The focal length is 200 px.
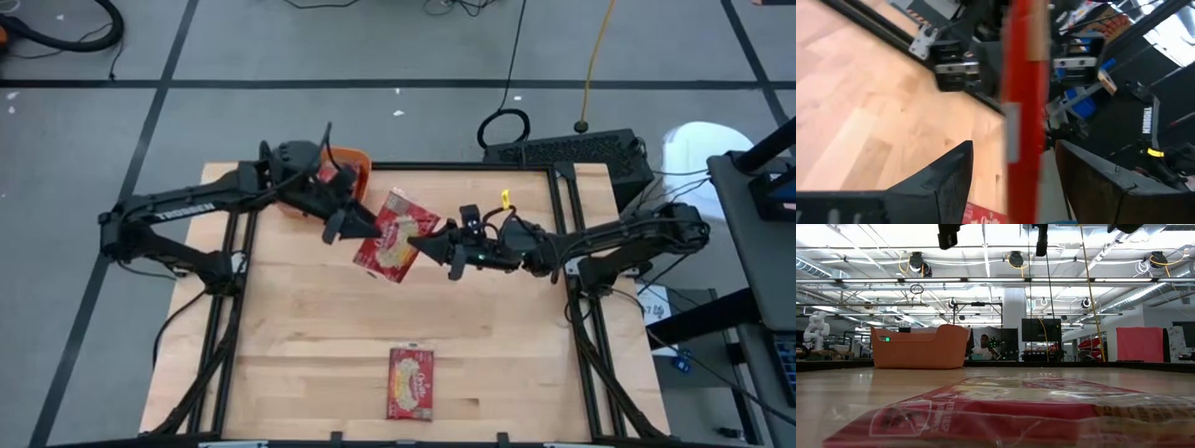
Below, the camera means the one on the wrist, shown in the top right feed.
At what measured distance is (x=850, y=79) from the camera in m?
0.422

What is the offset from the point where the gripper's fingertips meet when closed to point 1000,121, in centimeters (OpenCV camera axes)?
(0.1, 0.6, 61.6)

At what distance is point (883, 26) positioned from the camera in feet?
1.809

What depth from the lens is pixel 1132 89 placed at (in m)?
0.707

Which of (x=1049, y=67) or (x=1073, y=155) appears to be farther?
(x=1049, y=67)

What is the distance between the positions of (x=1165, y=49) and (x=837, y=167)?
4.297 meters

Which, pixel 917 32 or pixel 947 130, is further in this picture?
pixel 917 32

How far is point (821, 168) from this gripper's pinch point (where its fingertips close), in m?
0.356

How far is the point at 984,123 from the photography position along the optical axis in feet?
2.138

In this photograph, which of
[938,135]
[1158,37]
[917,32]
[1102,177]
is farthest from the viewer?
[1158,37]

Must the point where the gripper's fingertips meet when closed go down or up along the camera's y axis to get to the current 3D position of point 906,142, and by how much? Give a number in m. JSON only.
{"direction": "down", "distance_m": 0.043}

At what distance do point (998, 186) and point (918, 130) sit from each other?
255 mm

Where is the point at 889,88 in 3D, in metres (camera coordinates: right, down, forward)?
(-0.257, -0.062, 0.477)

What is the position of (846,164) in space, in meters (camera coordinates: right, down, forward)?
(-0.255, 0.086, 0.338)

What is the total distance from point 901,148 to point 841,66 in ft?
0.714

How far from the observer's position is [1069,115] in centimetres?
306.9

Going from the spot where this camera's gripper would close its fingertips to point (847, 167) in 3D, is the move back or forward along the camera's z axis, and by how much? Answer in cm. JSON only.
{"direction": "forward", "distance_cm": 22.6}

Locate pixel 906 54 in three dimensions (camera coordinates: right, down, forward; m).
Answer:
(-0.259, -0.171, 0.574)

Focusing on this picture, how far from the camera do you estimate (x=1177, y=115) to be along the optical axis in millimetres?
2477

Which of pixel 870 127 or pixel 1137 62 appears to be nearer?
pixel 870 127

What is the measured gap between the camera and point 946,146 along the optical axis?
0.503m

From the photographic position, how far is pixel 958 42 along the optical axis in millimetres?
206

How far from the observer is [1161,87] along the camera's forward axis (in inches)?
107.87

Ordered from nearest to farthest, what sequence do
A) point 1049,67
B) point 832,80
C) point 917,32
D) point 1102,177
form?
point 1102,177 → point 1049,67 → point 832,80 → point 917,32

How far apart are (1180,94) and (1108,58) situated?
2808 millimetres

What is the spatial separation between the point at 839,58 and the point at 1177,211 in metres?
0.558

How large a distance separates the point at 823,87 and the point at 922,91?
211mm
